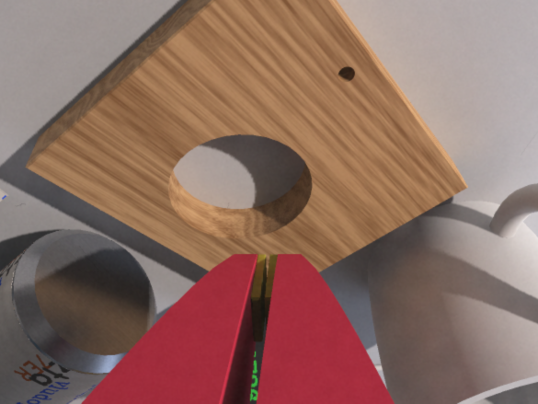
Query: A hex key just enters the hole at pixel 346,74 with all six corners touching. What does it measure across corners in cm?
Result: 0.5 centimeters
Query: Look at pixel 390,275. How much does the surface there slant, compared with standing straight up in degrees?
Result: 7°
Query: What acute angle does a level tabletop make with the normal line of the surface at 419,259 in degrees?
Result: 6°
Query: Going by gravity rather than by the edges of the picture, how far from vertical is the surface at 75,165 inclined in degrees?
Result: 90°
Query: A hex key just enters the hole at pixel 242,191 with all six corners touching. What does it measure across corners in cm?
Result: 4.7 centimeters
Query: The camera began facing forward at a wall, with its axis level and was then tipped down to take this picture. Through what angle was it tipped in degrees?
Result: 45°
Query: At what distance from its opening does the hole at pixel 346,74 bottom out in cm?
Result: 0.5 centimeters
